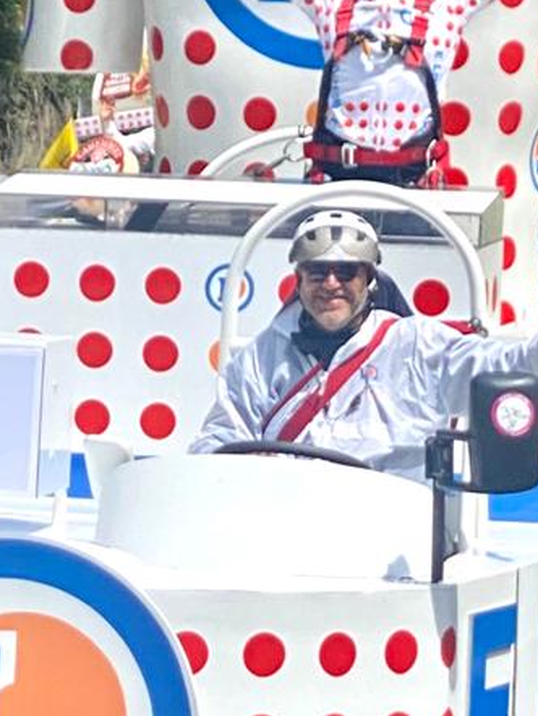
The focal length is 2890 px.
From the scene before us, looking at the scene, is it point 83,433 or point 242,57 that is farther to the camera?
point 242,57

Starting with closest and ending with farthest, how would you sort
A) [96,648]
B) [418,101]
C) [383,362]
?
1. [96,648]
2. [383,362]
3. [418,101]

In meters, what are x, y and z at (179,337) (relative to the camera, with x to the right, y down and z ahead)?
(-0.25, -0.06, 7.93)

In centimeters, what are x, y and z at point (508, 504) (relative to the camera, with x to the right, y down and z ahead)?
(58, 36, 710)

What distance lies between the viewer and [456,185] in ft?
30.9

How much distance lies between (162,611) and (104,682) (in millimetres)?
182

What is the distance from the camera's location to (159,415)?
26.2ft

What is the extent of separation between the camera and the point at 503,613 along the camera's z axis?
6112mm

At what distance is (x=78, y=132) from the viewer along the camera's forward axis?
13760 mm

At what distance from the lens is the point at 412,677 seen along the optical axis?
19.1ft

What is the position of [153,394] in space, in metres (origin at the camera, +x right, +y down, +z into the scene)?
(-0.32, 0.10, 7.98)

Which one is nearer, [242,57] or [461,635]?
[461,635]

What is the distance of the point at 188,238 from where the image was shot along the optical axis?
788 centimetres

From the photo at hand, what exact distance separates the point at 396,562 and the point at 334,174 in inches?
104

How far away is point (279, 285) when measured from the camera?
7880 millimetres

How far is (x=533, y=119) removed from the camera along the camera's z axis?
9.79m

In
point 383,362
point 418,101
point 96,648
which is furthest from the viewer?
point 418,101

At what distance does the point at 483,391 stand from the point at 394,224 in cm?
204

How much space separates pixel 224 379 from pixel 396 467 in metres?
0.49

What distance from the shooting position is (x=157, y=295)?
7.91m

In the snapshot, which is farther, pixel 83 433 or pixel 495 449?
pixel 83 433

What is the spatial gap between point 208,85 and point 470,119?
2.92 feet

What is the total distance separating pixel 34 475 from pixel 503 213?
7.31 ft
